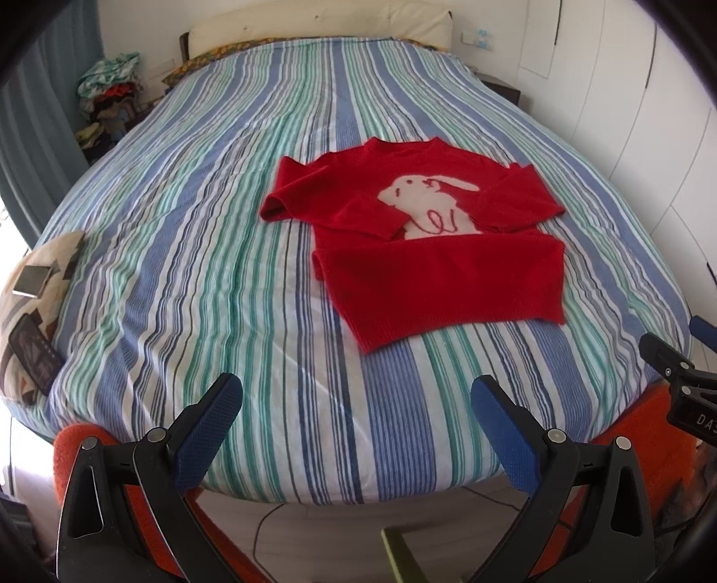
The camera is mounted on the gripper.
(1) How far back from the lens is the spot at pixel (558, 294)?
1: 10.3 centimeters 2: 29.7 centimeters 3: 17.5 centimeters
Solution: 2
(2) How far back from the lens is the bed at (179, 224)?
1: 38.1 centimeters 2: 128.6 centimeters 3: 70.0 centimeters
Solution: 1
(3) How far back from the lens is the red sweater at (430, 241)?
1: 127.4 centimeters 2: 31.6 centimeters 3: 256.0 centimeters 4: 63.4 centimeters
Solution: 2
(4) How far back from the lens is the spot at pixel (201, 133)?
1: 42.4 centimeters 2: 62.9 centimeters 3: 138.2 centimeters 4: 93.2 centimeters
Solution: 2
